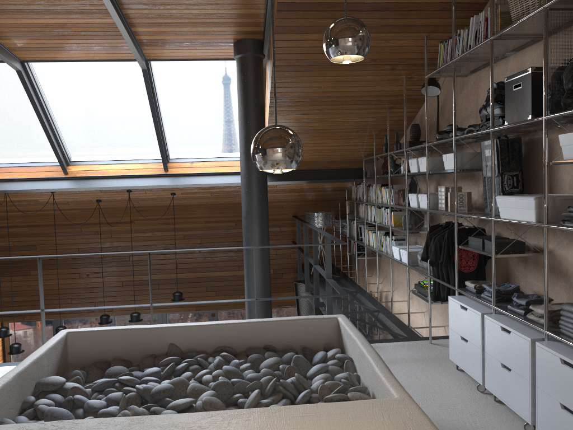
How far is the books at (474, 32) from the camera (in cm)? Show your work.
Edges: (476, 15), (473, 47)
Actual size ≈ 23.0 cm
Size in pixels = √((476 - 473)² + (47 - 15)²) = 32 px
Focal length ≈ 500 px
Distance = focal length · actual size / size in pixels = 500 · 23.0 / 32 = 359.4 cm
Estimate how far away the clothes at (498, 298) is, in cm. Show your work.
Edges: (481, 297), (512, 299)
Actual size ≈ 21.1 cm
Size in pixels = √((512 - 481)² + (299 - 297)²) = 31 px
Distance = focal length · actual size / size in pixels = 500 · 21.1 / 31 = 340.3 cm
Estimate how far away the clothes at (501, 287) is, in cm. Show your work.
Edges: (482, 286), (519, 286)
Actual size ≈ 25.6 cm
Size in pixels = 519 - 482 = 37 px
Distance = focal length · actual size / size in pixels = 500 · 25.6 / 37 = 345.9 cm
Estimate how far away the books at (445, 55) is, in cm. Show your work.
Edges: (451, 39), (439, 67)
Actual size ≈ 25.7 cm
Size in pixels = √((451 - 439)² + (67 - 39)²) = 30 px
Distance = focal length · actual size / size in pixels = 500 · 25.7 / 30 = 428.3 cm
